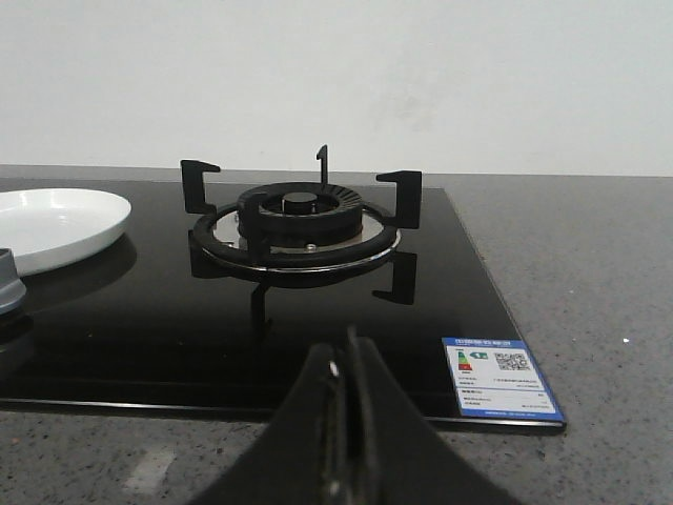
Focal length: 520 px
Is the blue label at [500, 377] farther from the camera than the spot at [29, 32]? no
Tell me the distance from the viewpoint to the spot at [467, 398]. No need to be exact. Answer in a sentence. Along the camera's viewing axis, the spot at [467, 398] is 0.25 metres out.
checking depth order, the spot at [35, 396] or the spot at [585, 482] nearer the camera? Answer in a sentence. When the spot at [35, 396] and the spot at [585, 482] are compared by distance to the camera, the closer is the spot at [585, 482].
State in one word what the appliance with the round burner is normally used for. Cooking
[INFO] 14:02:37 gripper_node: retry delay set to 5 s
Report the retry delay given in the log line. 5 s
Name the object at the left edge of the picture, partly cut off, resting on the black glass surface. A white plate or shallow dish
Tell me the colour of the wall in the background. The wall is white.
